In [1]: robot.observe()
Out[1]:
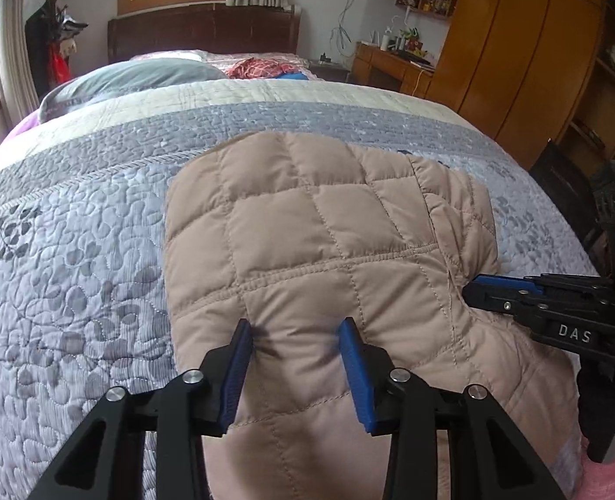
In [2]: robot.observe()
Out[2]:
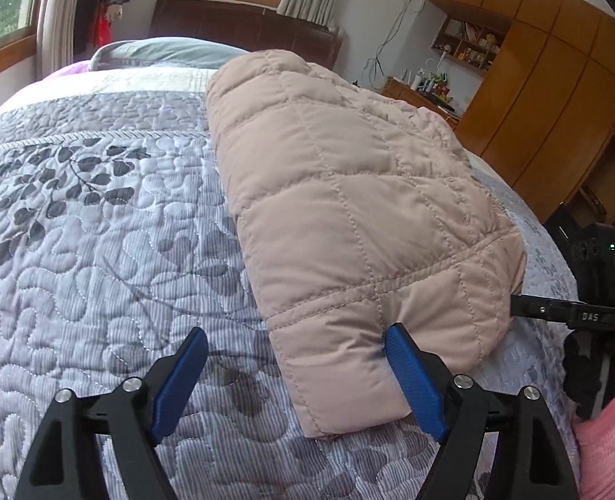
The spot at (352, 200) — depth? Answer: About 4.7 in
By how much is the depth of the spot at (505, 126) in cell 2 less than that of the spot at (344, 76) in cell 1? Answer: 35.4 in
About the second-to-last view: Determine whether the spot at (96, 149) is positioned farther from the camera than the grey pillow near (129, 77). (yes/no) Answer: No
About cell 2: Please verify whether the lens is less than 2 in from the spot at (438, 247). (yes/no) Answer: No
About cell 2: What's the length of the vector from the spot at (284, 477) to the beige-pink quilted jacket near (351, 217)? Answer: About 4.9 in
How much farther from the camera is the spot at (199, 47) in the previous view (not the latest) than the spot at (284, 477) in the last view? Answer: 65.0 in
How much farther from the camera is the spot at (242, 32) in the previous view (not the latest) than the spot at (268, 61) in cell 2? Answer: 62.7 in
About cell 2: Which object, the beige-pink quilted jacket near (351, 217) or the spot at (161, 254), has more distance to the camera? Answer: The spot at (161, 254)
